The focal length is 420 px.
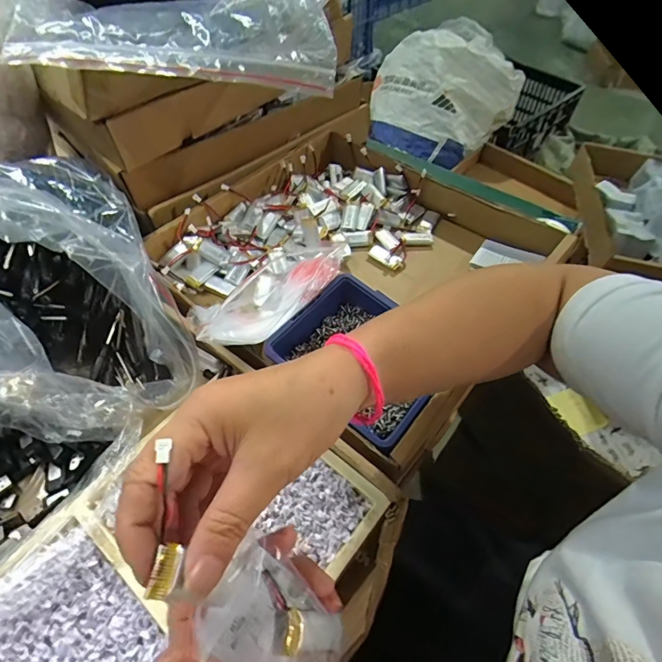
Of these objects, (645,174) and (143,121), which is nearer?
(143,121)

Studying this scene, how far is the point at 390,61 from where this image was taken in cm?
124.1

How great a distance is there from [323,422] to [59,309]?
354mm

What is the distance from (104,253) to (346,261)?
26.4cm

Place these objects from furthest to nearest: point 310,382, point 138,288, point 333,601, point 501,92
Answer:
point 501,92
point 138,288
point 333,601
point 310,382

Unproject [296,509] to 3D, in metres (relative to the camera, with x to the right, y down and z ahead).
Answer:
(-0.027, 0.142, 0.333)

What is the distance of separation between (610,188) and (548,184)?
0.536m

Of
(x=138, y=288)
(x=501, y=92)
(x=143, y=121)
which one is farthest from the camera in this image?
(x=501, y=92)

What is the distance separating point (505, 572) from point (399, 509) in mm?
205

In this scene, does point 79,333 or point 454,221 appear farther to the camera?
point 454,221

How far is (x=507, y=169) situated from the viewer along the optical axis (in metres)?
1.271

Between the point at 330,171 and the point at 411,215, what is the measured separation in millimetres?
142

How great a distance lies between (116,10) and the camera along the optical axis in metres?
0.403

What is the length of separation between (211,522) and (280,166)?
494 millimetres

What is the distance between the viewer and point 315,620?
227mm

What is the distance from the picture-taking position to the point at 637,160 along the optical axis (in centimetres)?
85.8

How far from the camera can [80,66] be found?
39.1 cm

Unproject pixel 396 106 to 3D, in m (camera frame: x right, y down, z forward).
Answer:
(0.191, -0.649, 1.217)

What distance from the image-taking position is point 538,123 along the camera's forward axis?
61.28 inches

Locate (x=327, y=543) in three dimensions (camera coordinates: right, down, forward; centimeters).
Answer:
(-0.3, 16.1, 31.9)

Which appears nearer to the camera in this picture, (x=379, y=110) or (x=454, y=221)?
(x=454, y=221)

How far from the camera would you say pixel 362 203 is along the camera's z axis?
0.556 meters

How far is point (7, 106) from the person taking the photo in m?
0.459
